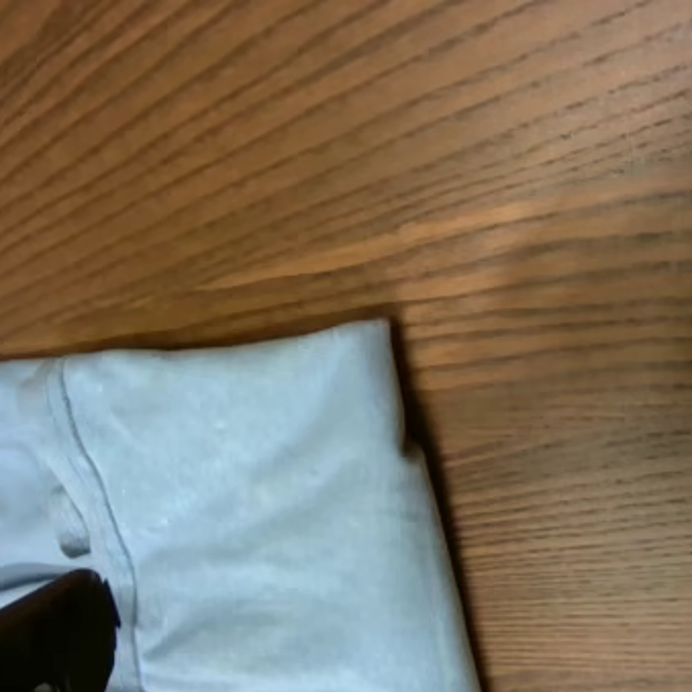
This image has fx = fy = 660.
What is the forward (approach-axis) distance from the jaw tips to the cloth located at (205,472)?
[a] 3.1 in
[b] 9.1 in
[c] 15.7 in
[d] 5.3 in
d
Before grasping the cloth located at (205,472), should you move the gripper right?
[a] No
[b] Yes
a
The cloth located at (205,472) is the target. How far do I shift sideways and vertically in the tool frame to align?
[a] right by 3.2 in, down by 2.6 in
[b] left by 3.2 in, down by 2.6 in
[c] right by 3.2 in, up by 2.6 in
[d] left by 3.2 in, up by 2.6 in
b
